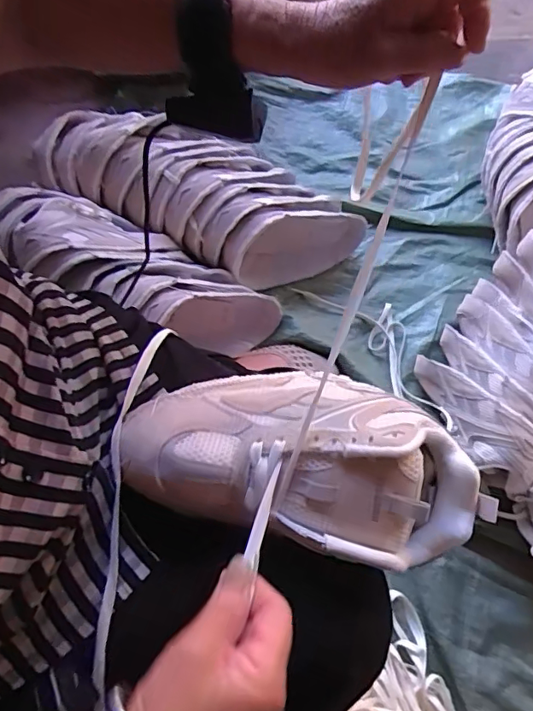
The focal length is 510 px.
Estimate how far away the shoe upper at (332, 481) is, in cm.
37.0
